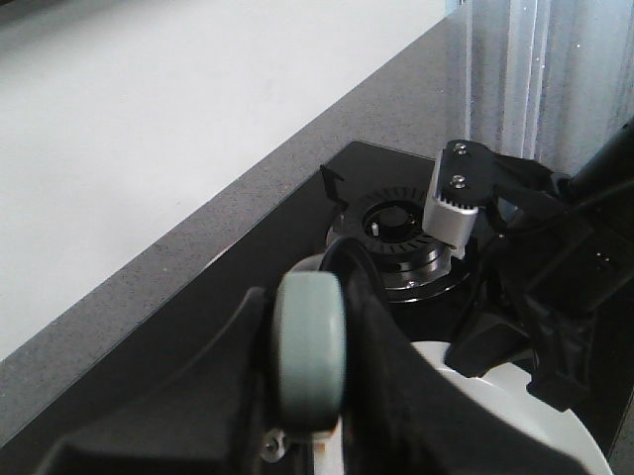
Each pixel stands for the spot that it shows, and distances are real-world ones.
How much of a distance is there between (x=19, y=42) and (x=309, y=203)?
1.142ft

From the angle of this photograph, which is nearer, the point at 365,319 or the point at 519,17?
the point at 365,319

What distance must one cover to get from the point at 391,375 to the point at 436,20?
1.015 m

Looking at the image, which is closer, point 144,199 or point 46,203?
point 46,203

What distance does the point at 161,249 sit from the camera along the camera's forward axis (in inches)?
24.39

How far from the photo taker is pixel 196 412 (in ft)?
0.211

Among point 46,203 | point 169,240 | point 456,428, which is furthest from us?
point 169,240

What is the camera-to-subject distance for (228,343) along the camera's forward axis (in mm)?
90

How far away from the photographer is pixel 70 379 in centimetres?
48.7

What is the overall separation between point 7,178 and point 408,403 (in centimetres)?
50.3

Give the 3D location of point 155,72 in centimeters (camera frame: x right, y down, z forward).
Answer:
(-18.1, -15.9, 54.5)

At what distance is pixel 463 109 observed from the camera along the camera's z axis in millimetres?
737

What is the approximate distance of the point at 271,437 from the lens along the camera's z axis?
0.343 ft

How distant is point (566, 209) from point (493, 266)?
0.198ft

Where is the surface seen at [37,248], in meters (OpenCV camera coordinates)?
(-0.291, 0.035, 0.509)

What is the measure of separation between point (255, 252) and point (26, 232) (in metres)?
0.236

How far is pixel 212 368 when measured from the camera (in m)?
0.080

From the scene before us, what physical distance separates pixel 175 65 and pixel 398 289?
0.356 meters

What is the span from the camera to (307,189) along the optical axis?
2.144 feet

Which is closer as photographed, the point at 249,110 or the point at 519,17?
the point at 249,110

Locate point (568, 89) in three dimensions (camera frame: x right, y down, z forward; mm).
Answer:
(376, -189, 736)

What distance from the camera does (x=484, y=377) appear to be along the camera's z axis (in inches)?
13.72

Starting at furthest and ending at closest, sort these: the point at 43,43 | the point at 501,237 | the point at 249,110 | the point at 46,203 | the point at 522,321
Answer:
the point at 249,110, the point at 46,203, the point at 43,43, the point at 501,237, the point at 522,321
